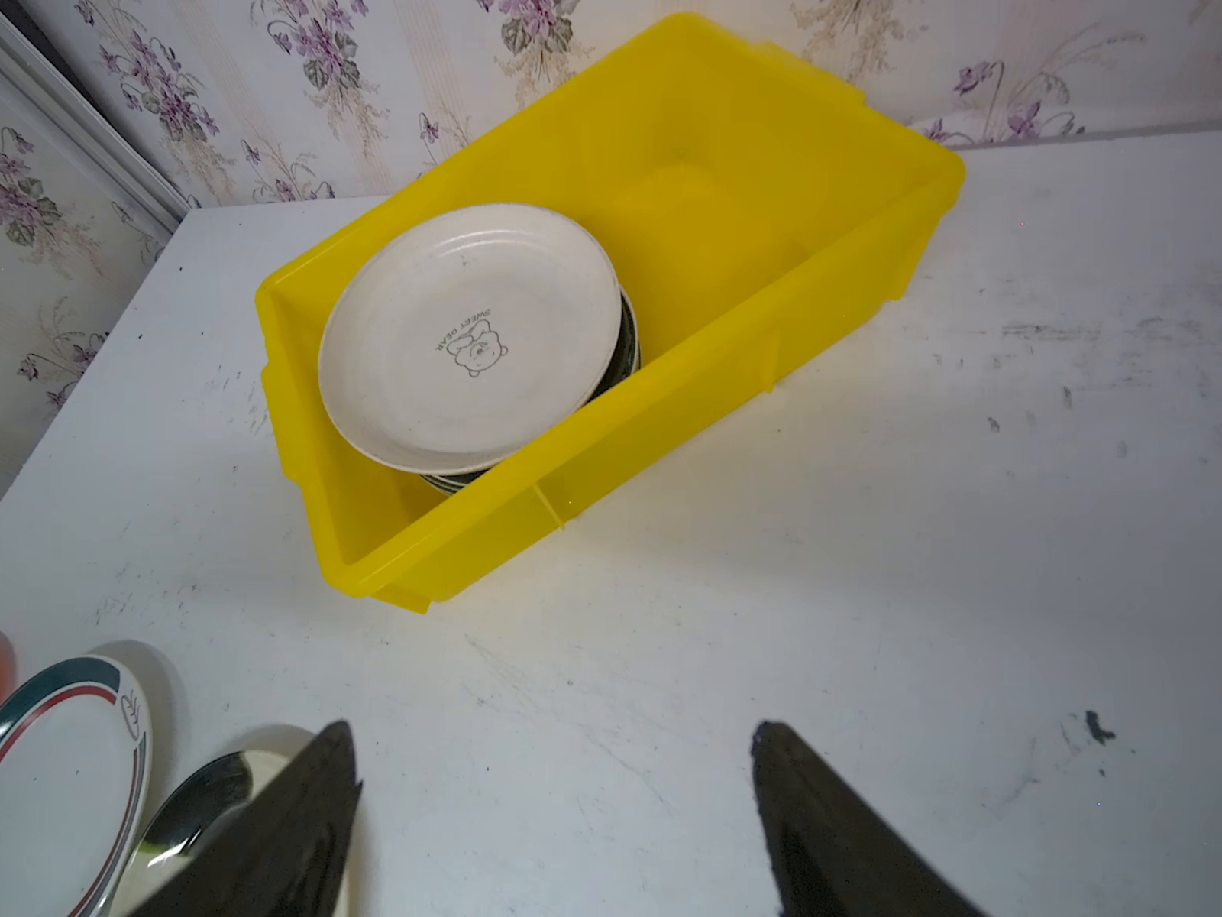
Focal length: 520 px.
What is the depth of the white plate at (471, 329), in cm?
31.7
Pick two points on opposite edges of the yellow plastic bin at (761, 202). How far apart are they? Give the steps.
True span: about 36.3 cm
Edges: (295, 481), (864, 106)
Apparent span = sqrt((864 - 295)^2 + (481 - 106)^2) = 681 px
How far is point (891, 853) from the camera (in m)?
0.064
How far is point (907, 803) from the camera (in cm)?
22.9
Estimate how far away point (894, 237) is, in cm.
25.2
